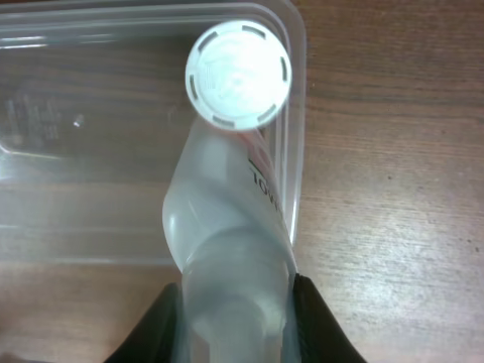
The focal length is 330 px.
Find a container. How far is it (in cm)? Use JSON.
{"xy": [49, 114], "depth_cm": 26.6}
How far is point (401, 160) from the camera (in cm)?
25.2
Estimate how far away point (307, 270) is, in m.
0.295
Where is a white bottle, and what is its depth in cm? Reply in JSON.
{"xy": [226, 233], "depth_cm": 9.3}
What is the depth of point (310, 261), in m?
0.291
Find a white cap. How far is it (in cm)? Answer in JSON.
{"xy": [237, 71], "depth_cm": 10.5}
